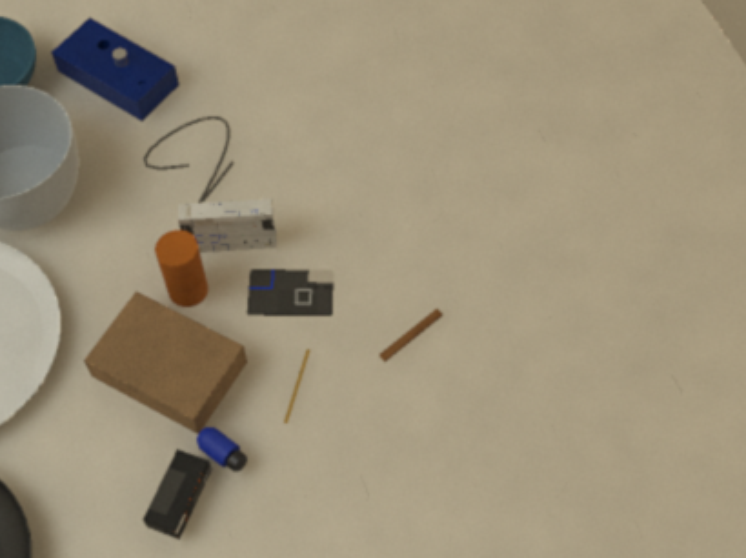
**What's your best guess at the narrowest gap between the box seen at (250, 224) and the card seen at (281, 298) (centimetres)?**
~2.4 cm

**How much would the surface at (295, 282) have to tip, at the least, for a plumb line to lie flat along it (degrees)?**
~90 deg

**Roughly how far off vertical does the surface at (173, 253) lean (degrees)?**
~89 deg

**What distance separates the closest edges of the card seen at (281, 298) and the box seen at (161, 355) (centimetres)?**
~4.5 cm

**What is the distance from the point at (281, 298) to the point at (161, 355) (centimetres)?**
~14.0 cm

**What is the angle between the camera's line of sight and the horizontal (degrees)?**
~59 deg

